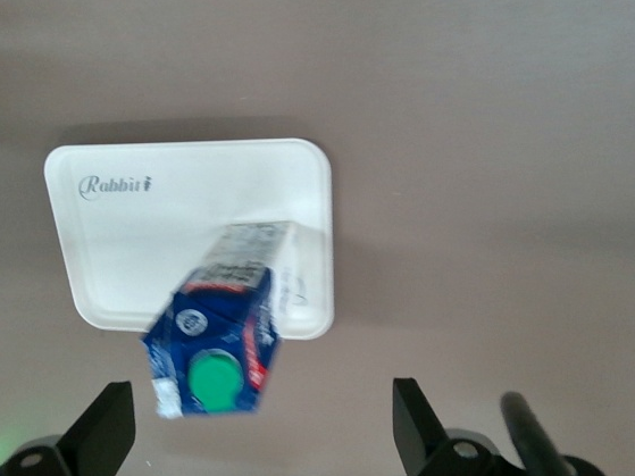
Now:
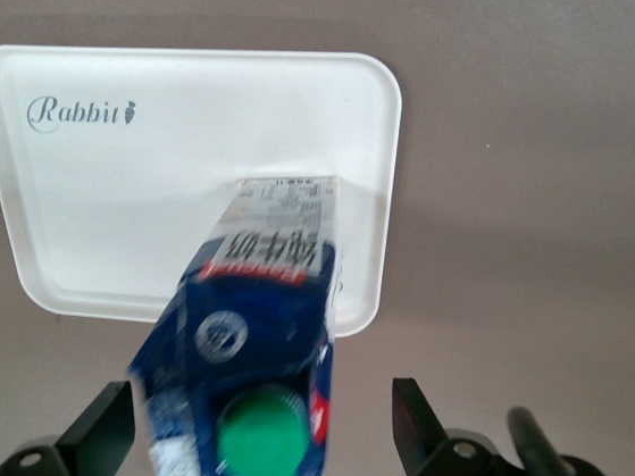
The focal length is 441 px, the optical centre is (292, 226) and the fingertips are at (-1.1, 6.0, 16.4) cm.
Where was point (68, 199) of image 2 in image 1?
[108, 245]
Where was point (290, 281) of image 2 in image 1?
[237, 291]
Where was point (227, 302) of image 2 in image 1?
[197, 303]
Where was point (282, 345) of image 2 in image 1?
[225, 326]
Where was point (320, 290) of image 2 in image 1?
[252, 297]
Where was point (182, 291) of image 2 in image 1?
[171, 297]
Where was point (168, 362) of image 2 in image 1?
[160, 336]
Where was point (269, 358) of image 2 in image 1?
[217, 334]
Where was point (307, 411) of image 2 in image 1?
[242, 366]
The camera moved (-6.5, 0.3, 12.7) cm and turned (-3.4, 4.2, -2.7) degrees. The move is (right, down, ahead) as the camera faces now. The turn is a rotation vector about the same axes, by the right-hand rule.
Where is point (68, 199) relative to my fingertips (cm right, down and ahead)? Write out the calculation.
Same point in image 1: (108, 245)
Lens distortion: small
Corrected for the turn = (108, 245) rotated by (3.4, -4.2, 2.7) degrees = (69, 209)
Shift in y = 209 - 199 = 10 px
Pixels from centre = 209 - 226 = -17 px
Depth = (focal length · move down - pixels from centre · move ahead) / shift = (441 · 0.3 - (-17) · 12.7) / 10 = (132.3 - (-215.9)) / 10 = 348.2 / 10 = 34.8 cm
Right of the camera = (x - centre x) · depth / focal length = (68 - 292) · 34.8 / 441 = -17.7 cm
Down from the camera = (y - centre y) · depth / focal length = (199 - 226) · 34.8 / 441 = -2.1 cm
From the fingertips = (right, down, depth) - fingertips = (-17.7, -2.1, 34.8) - (-1.1, 6.0, 16.4) = (-16.6, -8.1, 18.4) cm
Would the fingertips close on that exact spot? no
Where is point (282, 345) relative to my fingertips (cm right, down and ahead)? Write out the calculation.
Same point in image 1: (225, 326)
Lens distortion: small
Corrected for the turn = (225, 326) rotated by (3.4, -4.2, 2.7) degrees = (188, 296)
Shift in x = 188 - 282 = -94 px
Pixels from centre = 188 - 292 = -104 px
Depth = (focal length · move right - pixels from centre · move ahead) / shift = (441 · (-6.5) - (-104) · 12.7) / (-94) = (-2866.5 - (-1320.8)) / (-94) = -1545.7 / (-94) = 16.4 cm
Right of the camera = (x - centre x) · depth / focal length = (282 - 292) · 16.4 / 441 = -0.4 cm
Down from the camera = (y - centre y) · depth / focal length = (345 - 226) · 16.4 / 441 = 4.4 cm
From the fingertips = (right, down, depth) - fingertips = (-0.4, 4.4, 16.4) - (-1.1, 6.0, 16.4) = (0.7, -1.6, 0.0) cm
Would the fingertips close on that exact spot? maybe
